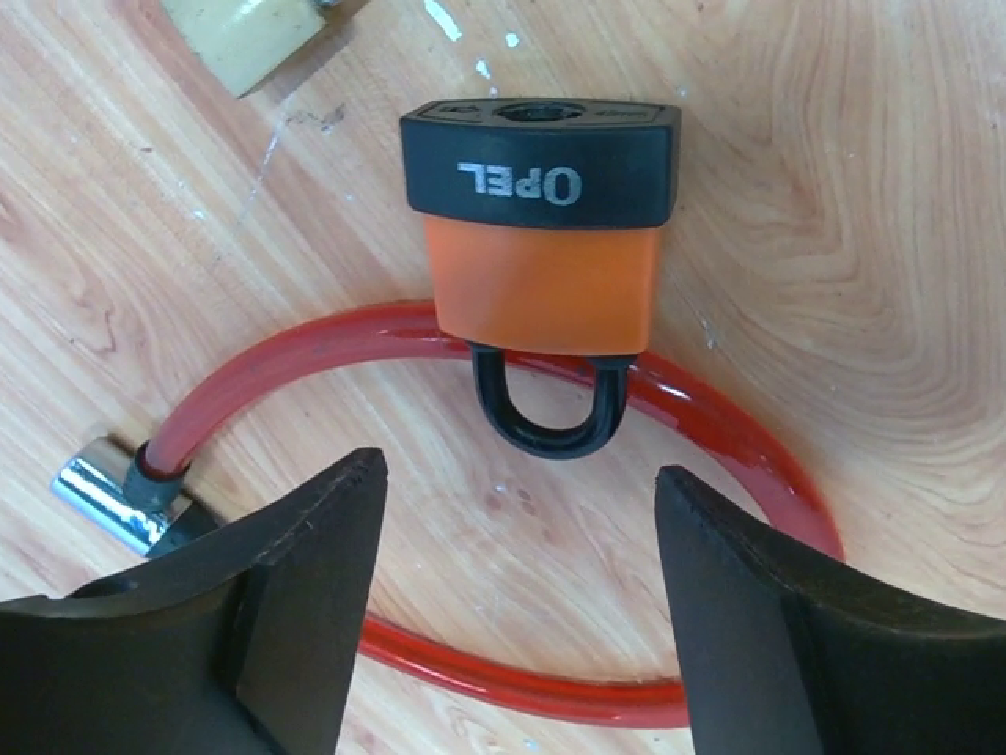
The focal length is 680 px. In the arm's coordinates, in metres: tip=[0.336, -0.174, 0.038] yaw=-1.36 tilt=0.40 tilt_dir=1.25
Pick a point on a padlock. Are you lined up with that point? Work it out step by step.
Padlock: at (541, 176)
Spot straight below the gripper: (553, 405)
Gap right in the picture ≈ 0.003 m
Gap up in the picture ≈ 0.067 m
Picture right, in the arm's axes = (cos(yaw), sin(yaw)) = (cos(-1.36), sin(-1.36)) = (0.209, -0.978)
Picture up, in the arm's axes = (-sin(yaw), cos(yaw)) = (0.978, 0.209)
Move = gap right * picture right + gap up * picture up = 0.003 * (0.209, -0.978) + 0.067 * (0.978, 0.209) = (0.066, 0.011) m
Target = tip + move = (0.336, -0.174) + (0.066, 0.011) = (0.402, -0.163) m
Distance to move = sqrt(0.066^2 + 0.011^2) = 0.067 m
Lined up (within 0.02 m)? 0.067 >= 0.02, so no
